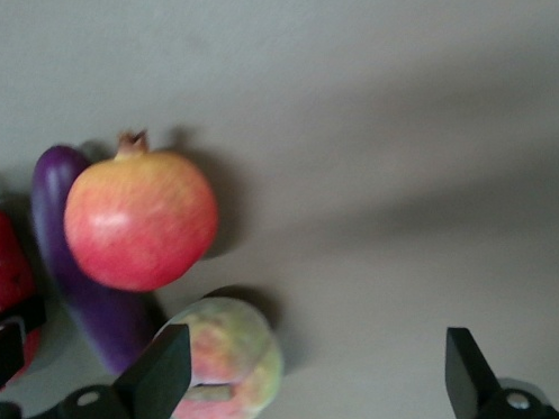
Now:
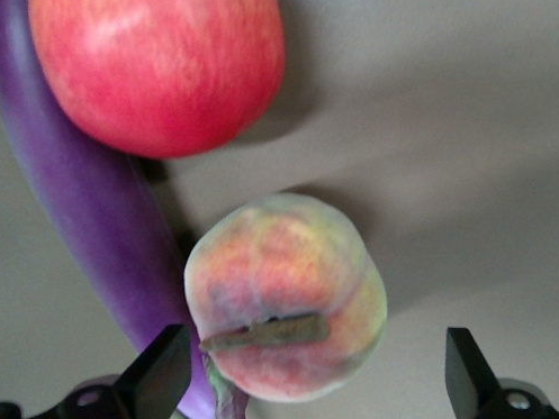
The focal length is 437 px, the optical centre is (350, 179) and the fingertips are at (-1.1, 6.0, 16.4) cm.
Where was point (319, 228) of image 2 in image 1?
[231, 331]
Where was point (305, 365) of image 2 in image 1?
[218, 414]
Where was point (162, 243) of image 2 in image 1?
[139, 322]
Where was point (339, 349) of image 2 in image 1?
[239, 405]
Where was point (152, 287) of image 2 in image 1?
[131, 351]
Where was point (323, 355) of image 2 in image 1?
[229, 409]
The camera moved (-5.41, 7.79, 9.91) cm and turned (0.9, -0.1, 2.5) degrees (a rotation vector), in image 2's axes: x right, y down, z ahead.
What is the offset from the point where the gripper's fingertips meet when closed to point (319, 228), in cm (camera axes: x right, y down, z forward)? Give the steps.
Same point in image 1: (231, 331)
Lens distortion: small
With the camera's turn undone = (231, 331) rotated by (-0.9, 0.1, -2.5) degrees = (238, 344)
Disparity in y = 344 - 228 = 116 px
Pixels from centre = 344 - 179 = 165 px
Depth = (focal length · move down - pixels from centre · move ahead) / disparity = (437 · 7.79 - 165 · 9.91) / 116 = (3404.23 - 1635.15) / 116 = 1769.08 / 116 = 15.3 cm
Right of the camera = (x - centre x) · depth / focal length = (319 - 350) · 15.3 / 437 = -1.1 cm
Down from the camera = (y - centre y) · depth / focal length = (228 - 179) · 15.3 / 437 = 1.7 cm
From the fingertips = (right, down, depth) - fingertips = (-1.1, 1.7, 15.3) - (-1.1, 6.0, 16.4) = (0.0, -4.3, -1.1) cm
Between the fingers? no
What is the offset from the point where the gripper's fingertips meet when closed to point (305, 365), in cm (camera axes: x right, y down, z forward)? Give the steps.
Same point in image 1: (218, 414)
Lens distortion: small
With the camera's turn undone = (218, 414) rotated by (-0.9, 0.1, -2.5) degrees = (228, 428)
Disparity in x = 228 - 305 = -77 px
Pixels from centre = 228 - 350 = -122 px
Depth = (focal length · move right - pixels from centre · move ahead) / disparity = (437 · (-5.41) - (-122) · 9.91) / (-77) = (-2364.17 - (-1209.02)) / (-77) = -1155.15 / (-77) = 15.0 cm
Right of the camera = (x - centre x) · depth / focal length = (305 - 350) · 15.0 / 437 = -1.5 cm
Down from the camera = (y - centre y) · depth / focal length = (365 - 179) · 15.0 / 437 = 6.4 cm
From the fingertips = (right, down, depth) - fingertips = (-1.5, 6.4, 15.0) - (-1.1, 6.0, 16.4) = (-0.4, 0.4, -1.4) cm
Between the fingers? yes
